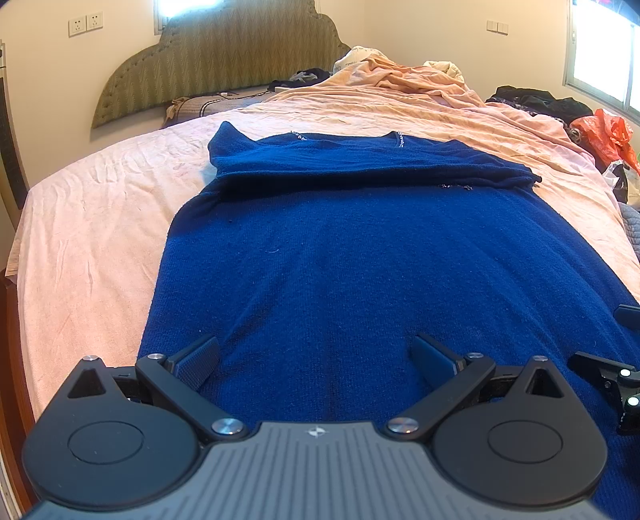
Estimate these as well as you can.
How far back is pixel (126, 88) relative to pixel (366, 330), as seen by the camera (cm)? Around 84.0 cm.
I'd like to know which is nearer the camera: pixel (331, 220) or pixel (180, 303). Pixel (180, 303).
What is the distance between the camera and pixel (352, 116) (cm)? Around 59.7 cm.
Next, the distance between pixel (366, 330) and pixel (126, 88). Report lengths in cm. Around 150.2 cm.
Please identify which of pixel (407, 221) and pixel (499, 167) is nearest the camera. Pixel (407, 221).
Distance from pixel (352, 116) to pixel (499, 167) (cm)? Around 37.7 cm.
